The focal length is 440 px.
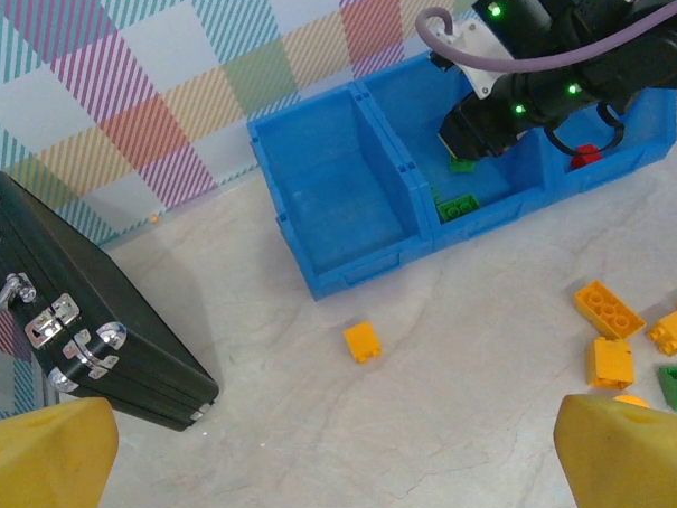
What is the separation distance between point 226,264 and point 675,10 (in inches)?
20.38

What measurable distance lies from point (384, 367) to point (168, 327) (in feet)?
0.907

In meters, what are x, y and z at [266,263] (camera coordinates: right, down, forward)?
(-0.097, 0.013, 0.594)

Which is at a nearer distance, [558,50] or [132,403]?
[558,50]

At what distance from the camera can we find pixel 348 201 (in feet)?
2.014

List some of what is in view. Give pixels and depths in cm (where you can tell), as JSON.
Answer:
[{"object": "black latched case", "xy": [81, 309], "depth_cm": 34.1}, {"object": "red lego", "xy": [585, 157]}]

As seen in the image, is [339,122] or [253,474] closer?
[253,474]

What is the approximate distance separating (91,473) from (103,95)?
560mm

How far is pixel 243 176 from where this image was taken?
0.692 metres

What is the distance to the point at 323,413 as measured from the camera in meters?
0.478

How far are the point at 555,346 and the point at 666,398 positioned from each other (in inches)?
4.09

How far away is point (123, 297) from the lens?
45.3 cm

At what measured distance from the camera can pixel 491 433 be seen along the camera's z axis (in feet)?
1.438

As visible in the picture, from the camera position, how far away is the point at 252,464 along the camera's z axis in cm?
46.4

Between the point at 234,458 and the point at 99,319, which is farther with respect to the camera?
the point at 234,458

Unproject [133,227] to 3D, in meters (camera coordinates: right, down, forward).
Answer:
(-0.326, -0.042, 0.691)

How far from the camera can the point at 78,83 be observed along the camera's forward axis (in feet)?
1.665

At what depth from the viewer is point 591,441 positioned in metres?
0.082
